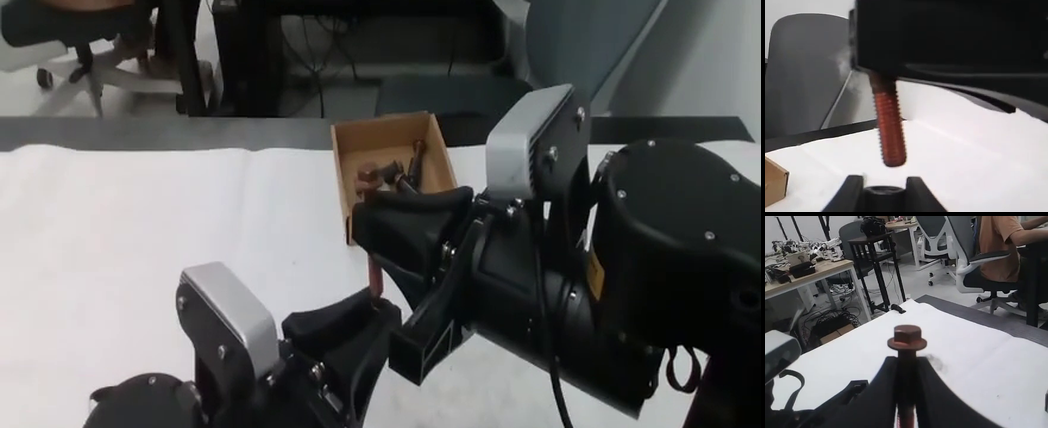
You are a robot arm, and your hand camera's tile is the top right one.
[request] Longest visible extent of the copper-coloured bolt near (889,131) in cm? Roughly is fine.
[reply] approximately 3cm
